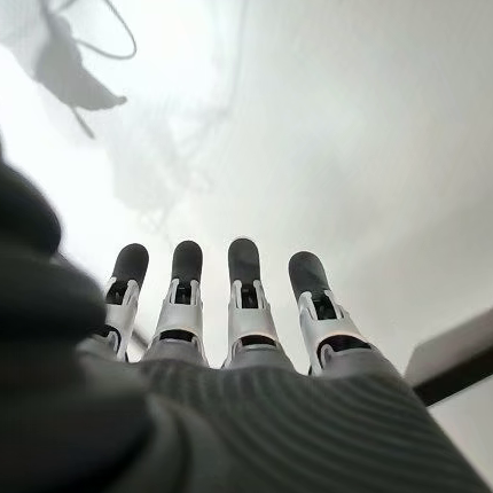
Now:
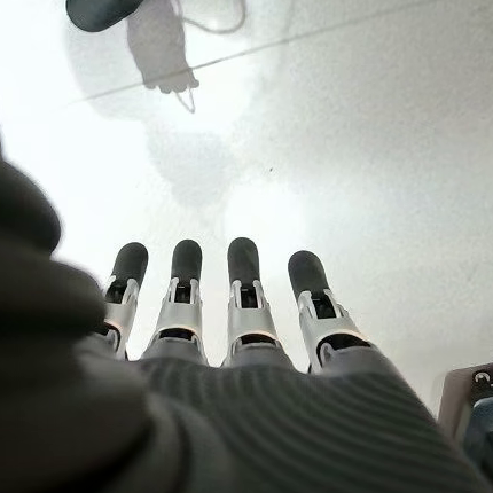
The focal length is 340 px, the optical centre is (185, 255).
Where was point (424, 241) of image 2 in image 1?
out of view
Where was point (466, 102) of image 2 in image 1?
out of view
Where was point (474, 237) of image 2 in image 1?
out of view
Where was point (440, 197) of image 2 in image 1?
out of view
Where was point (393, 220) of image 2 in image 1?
out of view
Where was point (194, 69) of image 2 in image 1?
out of view
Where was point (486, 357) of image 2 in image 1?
out of view
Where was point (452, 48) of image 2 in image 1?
out of view
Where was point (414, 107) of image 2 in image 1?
out of view
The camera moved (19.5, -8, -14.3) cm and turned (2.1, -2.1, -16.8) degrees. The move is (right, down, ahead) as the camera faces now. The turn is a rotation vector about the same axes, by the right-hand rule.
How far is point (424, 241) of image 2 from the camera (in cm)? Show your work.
In image 1: out of view, so can't triangulate
Depth ≈ 53.7 cm
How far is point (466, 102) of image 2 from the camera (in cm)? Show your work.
In image 1: out of view, so can't triangulate
Depth ≈ 46.2 cm
